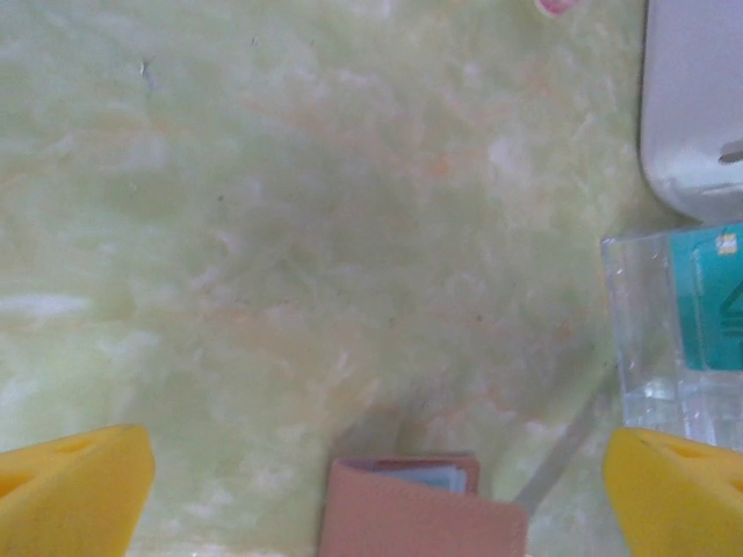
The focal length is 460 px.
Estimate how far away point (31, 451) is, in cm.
7.5
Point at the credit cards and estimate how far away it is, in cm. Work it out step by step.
Pixel: (711, 306)
Opposite edges: (705, 230), (705, 369)
Span in the image = 369 - 230 = 139 px
Real span: about 8.4 cm
Depth = focal length * real span / span in the image = 460 * 8.4 / 139 = 27.8 cm
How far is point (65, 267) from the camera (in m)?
0.149
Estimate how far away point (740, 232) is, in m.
0.258
